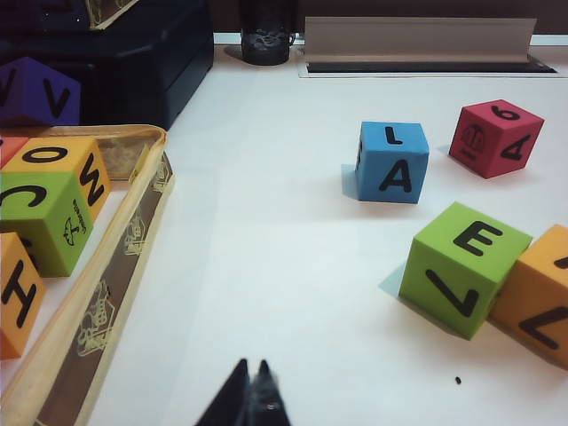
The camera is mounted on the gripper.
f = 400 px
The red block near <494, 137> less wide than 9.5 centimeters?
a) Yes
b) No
a) Yes

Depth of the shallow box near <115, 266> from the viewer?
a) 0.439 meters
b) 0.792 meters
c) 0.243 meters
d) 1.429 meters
c) 0.243 meters

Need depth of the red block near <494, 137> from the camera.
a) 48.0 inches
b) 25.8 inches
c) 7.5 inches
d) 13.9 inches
d) 13.9 inches

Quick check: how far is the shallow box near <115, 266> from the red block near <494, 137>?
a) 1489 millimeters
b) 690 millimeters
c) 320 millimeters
c) 320 millimeters

